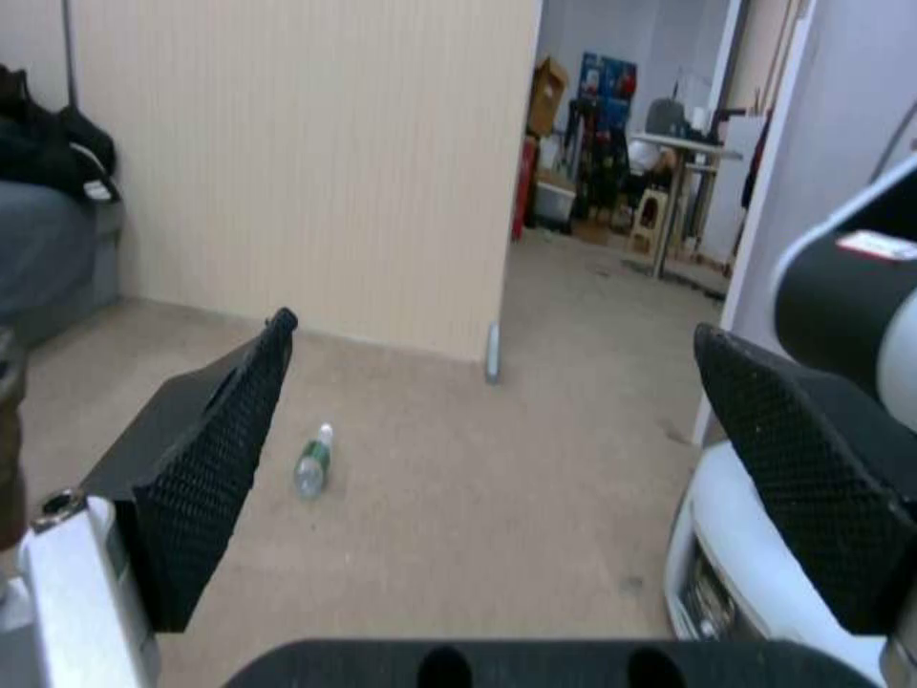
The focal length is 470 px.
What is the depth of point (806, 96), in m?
1.123
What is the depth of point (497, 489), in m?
1.014
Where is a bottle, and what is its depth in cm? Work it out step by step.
Pixel: (313, 462)
Endpoints: (306, 498), (323, 423)
Size in the image = √((323 - 306)² + (498 - 423)²) = 77 px
Physical size ≈ 15.0 cm
Distance from the camera = focal length · physical size / size in the image = 470 · 15.0 / 77 = 91.6 cm
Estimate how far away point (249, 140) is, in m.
1.387
